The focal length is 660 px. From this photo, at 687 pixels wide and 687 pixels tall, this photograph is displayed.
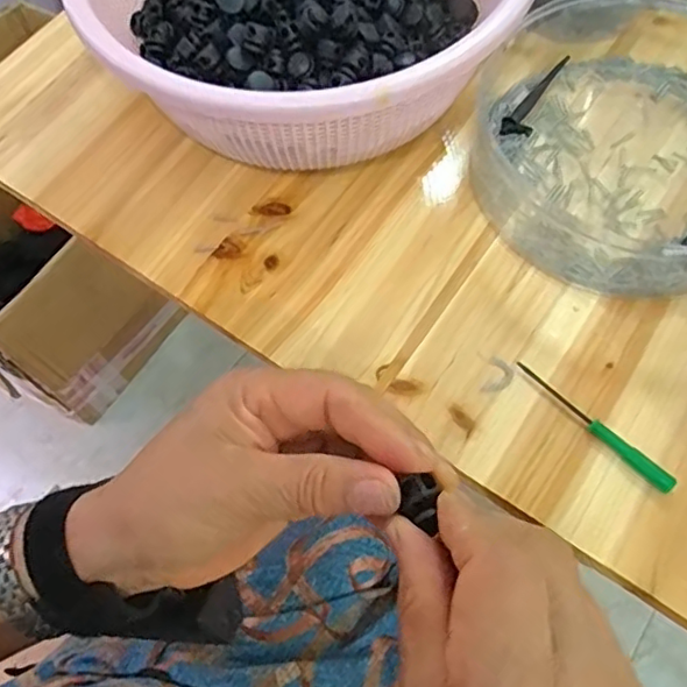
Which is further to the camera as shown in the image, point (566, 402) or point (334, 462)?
point (566, 402)

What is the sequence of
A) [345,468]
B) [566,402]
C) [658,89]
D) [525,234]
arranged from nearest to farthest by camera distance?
[345,468]
[566,402]
[525,234]
[658,89]

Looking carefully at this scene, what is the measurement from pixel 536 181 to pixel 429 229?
0.077m

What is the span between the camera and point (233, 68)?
0.399 meters

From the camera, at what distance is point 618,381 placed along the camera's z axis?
1.209 feet

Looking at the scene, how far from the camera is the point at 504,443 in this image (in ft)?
1.165

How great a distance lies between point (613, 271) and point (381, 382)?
0.500 feet

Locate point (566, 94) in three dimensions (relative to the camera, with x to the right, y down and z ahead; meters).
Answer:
(0.152, -0.170, 0.453)

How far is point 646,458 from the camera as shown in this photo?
0.342 meters

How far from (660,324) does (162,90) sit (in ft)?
0.994

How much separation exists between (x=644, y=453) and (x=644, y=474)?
11mm

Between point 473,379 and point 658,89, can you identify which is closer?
point 473,379

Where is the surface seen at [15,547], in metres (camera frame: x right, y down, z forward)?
(-0.132, 0.082, 0.262)

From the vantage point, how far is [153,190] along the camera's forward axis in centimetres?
43.9

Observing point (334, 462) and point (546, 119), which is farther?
point (546, 119)

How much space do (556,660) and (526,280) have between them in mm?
269

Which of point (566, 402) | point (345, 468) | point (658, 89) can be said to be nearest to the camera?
point (345, 468)

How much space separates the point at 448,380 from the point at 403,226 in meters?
0.109

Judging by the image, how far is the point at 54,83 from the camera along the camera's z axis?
1.590ft

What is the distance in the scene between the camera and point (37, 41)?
0.501 meters

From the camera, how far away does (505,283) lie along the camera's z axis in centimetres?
39.8

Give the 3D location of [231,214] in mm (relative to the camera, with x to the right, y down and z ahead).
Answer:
(-73, -83, 426)

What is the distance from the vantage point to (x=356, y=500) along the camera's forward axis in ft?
0.730
